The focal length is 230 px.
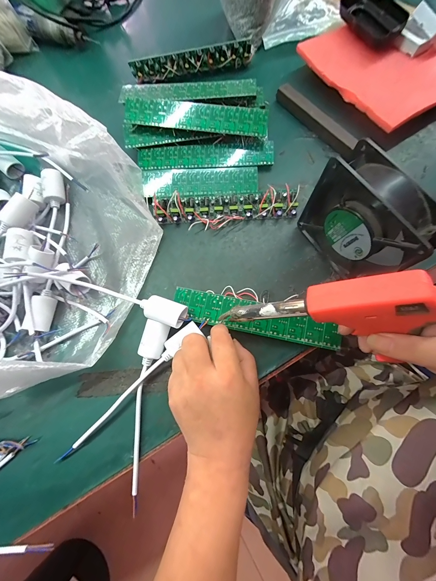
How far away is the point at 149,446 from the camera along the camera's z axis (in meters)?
0.265

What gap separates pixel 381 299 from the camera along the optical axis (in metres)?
0.166

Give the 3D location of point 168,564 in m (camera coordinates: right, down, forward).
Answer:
(-0.041, 0.228, 0.193)

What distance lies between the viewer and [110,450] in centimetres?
26.5

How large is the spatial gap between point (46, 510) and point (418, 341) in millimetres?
410

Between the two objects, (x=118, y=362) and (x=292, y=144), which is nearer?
(x=118, y=362)

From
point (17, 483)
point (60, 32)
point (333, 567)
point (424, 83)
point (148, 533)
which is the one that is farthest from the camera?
point (148, 533)

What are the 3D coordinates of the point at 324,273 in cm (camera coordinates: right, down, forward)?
(13.9, -2.2, 30.5)

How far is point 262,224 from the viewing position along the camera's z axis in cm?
33.2

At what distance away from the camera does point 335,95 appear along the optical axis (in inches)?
13.96

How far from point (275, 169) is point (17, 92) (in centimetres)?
30.0

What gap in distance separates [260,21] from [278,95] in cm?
13.6

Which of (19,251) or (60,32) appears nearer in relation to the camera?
(19,251)

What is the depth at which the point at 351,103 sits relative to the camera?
34.7 cm

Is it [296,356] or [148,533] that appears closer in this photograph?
[296,356]

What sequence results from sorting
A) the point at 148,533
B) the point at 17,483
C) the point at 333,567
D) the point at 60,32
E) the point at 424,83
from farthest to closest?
the point at 148,533, the point at 60,32, the point at 424,83, the point at 17,483, the point at 333,567

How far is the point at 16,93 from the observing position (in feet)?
0.613

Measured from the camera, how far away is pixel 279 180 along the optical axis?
352mm

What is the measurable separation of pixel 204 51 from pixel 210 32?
18.7cm

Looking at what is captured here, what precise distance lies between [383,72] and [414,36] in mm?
76

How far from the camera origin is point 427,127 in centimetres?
34.1

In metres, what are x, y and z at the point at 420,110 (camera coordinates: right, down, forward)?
(0.275, -0.244, 0.316)

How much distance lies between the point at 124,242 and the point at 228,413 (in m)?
0.251
